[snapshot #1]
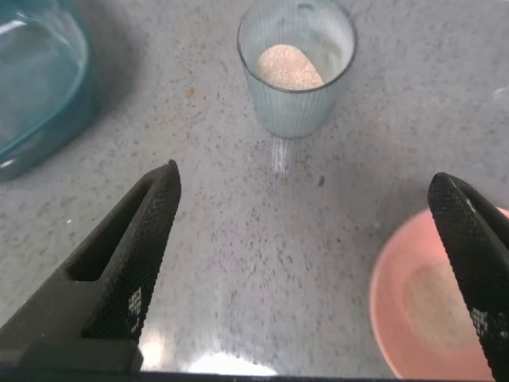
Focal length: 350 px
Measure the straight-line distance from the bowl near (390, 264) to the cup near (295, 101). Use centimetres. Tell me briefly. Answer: Around 14.3cm.
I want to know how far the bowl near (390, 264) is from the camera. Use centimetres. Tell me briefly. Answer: Estimated at 25.8cm.
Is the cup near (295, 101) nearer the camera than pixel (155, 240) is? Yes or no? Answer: no
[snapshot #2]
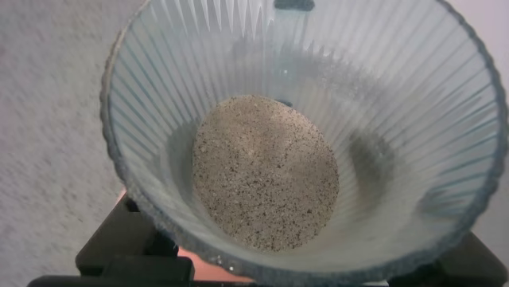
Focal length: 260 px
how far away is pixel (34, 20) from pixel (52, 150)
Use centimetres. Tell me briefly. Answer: Straight line: 17.3cm.
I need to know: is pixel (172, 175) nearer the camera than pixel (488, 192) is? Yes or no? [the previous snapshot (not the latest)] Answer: yes
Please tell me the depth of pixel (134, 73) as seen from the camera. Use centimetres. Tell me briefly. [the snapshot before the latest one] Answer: Pixel (134, 73) sits about 36.5cm away.
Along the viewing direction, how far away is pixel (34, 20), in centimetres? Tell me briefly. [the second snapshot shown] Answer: Looks like 31.9cm.
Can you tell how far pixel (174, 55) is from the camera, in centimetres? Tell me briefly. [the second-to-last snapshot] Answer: Around 36.6cm.
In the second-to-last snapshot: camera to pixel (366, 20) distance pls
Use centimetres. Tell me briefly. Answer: 36.1cm or so.
